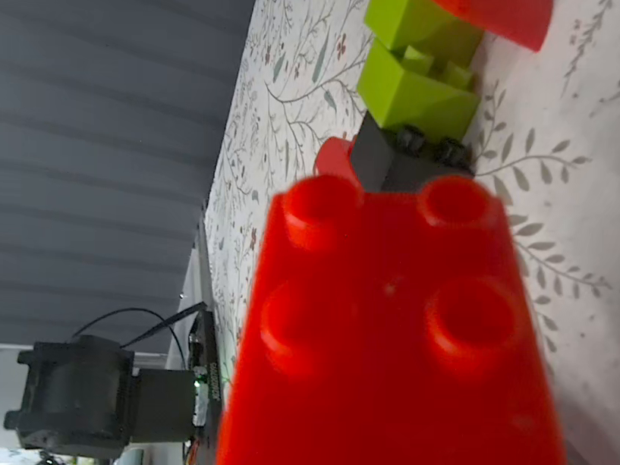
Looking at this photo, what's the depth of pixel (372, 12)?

The camera is 18.9 centimetres from pixel (372, 12).

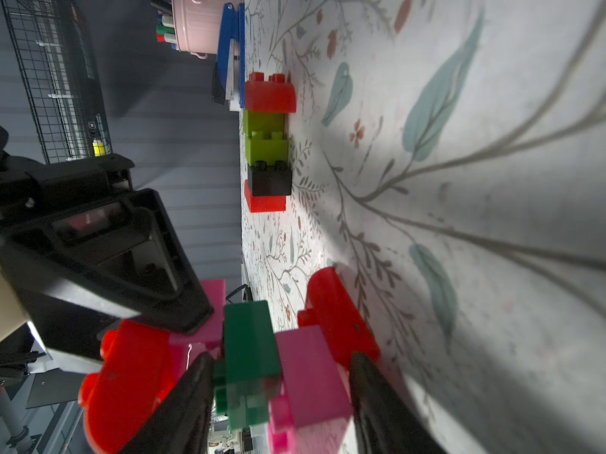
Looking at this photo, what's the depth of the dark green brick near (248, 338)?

The camera is 10.0 centimetres from the dark green brick near (248, 338).

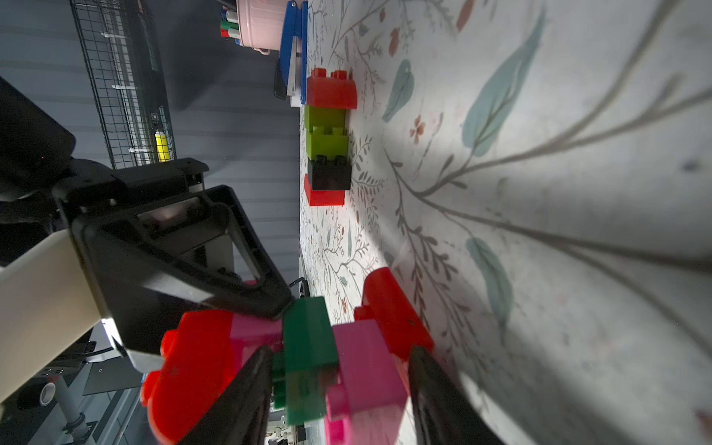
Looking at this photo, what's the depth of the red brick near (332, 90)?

The camera is 17.4 centimetres from the red brick near (332, 90).

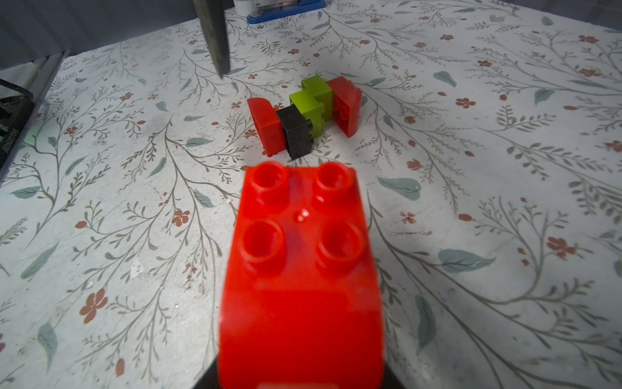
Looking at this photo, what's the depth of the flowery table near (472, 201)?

The camera is 15.9 centimetres from the flowery table near (472, 201).

